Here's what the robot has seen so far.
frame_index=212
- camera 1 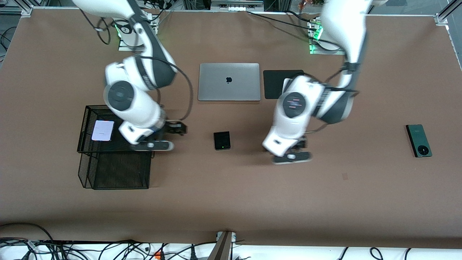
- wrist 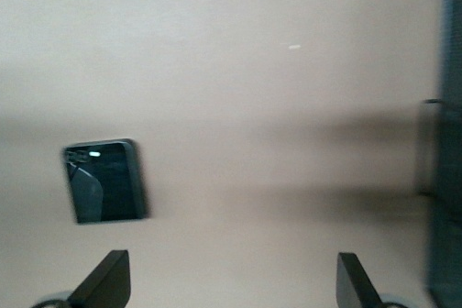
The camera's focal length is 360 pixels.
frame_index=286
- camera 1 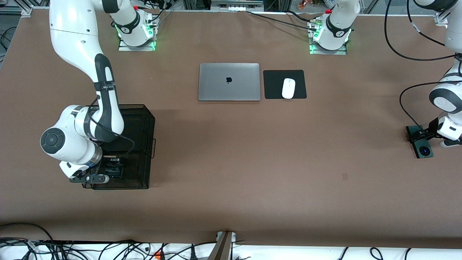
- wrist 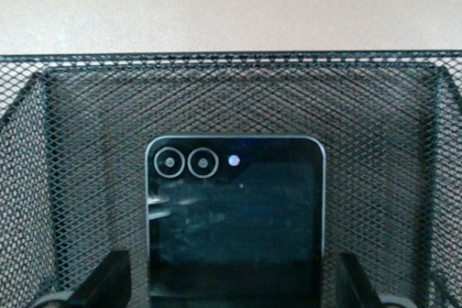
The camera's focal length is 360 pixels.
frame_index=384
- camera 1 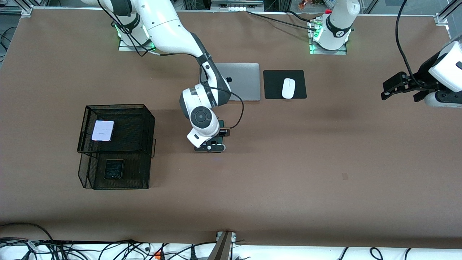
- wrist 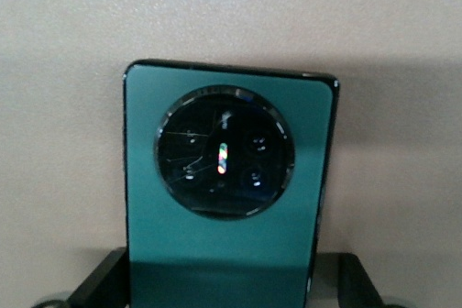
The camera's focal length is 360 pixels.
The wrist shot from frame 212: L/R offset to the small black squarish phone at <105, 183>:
left by 14.3 cm
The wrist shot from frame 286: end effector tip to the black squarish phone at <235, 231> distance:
2.8 cm
